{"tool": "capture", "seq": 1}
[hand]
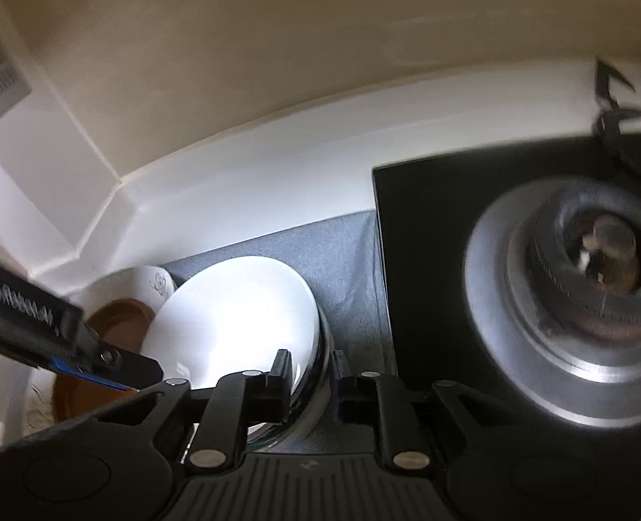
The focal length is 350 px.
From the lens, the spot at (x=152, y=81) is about 339mm away.
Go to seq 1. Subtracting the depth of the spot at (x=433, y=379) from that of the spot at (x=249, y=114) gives 198mm.
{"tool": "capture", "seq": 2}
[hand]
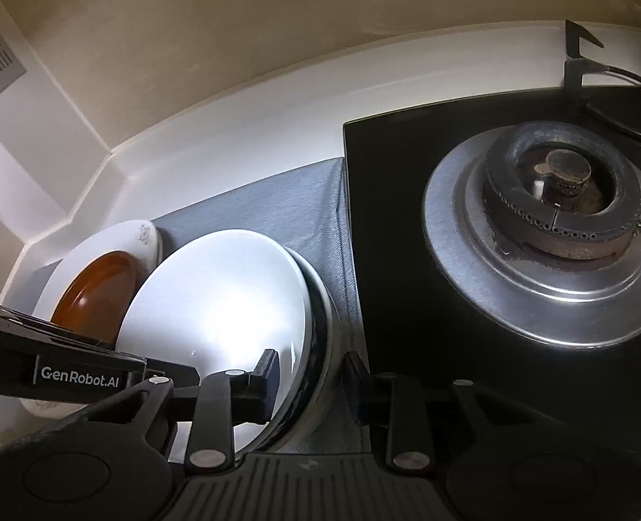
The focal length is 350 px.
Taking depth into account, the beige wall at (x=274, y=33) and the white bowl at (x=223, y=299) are 328mm apart.
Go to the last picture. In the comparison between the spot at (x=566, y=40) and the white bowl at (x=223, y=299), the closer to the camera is the white bowl at (x=223, y=299).
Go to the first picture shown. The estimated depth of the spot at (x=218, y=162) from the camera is 418mm.
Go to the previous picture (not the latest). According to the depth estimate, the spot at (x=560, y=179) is 241mm from the camera.
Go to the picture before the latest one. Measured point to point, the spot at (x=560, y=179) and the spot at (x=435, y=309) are 171mm apart.
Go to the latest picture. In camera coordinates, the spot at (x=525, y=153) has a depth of 193mm.
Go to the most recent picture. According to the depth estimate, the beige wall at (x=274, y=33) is 338mm from the camera.
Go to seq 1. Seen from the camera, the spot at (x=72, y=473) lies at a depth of 40mm.
